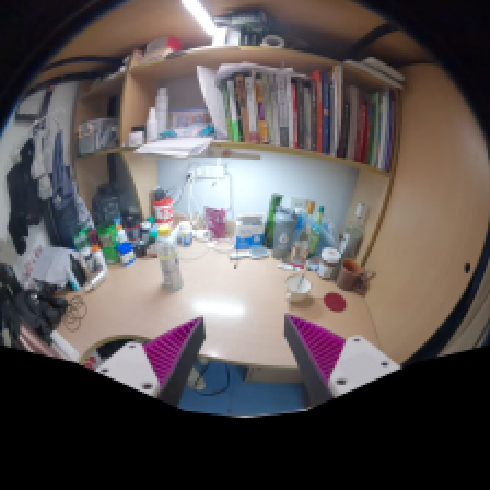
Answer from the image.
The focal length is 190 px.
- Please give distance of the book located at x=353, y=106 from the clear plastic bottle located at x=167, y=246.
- Roughly 0.757 m.
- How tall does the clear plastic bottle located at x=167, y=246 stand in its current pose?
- Roughly 0.223 m.
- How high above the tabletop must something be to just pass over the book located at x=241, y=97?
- Roughly 0.705 m.
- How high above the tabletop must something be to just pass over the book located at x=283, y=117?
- Roughly 0.711 m.
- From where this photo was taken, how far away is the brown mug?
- Roughly 0.655 m.
